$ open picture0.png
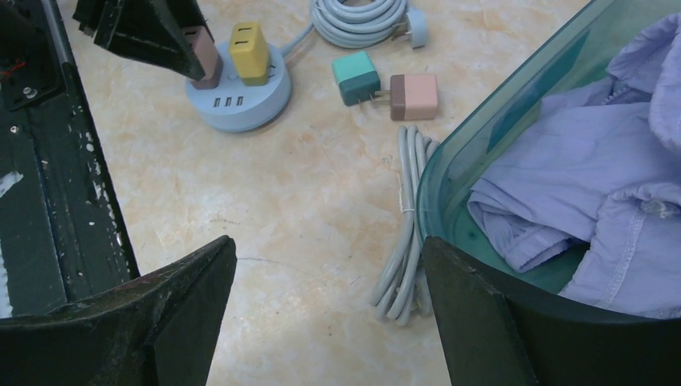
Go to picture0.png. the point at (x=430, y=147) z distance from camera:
30.9 cm.
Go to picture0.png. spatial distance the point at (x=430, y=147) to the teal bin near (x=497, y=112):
6.4 cm.
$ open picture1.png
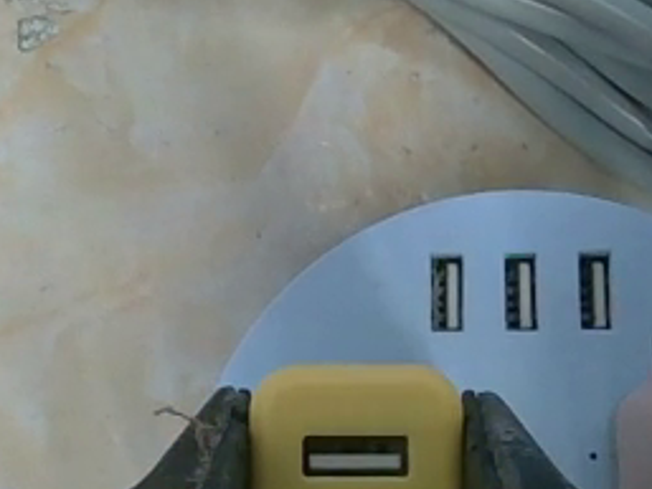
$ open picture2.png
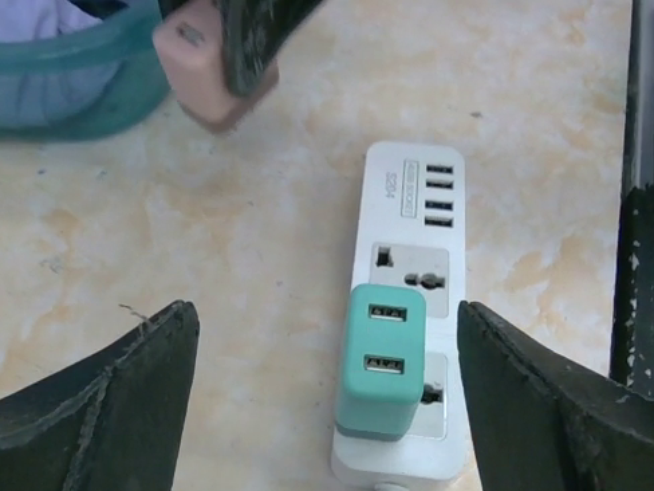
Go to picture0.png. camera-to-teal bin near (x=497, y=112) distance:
26.3 cm.
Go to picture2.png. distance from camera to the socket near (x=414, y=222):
26.4 cm.
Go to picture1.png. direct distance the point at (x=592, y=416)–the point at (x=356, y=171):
6.9 cm.
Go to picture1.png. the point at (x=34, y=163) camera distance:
19.7 cm.
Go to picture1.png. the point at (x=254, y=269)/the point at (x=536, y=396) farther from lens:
The point at (x=254, y=269).
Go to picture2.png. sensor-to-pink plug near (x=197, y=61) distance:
20.3 cm.
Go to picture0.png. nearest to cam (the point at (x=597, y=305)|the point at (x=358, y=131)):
The point at (x=597, y=305).
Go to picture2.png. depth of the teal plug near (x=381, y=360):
18.2 cm.
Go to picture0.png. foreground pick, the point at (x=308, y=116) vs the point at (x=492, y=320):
The point at (x=492, y=320).
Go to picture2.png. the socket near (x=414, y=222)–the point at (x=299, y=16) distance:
10.3 cm.
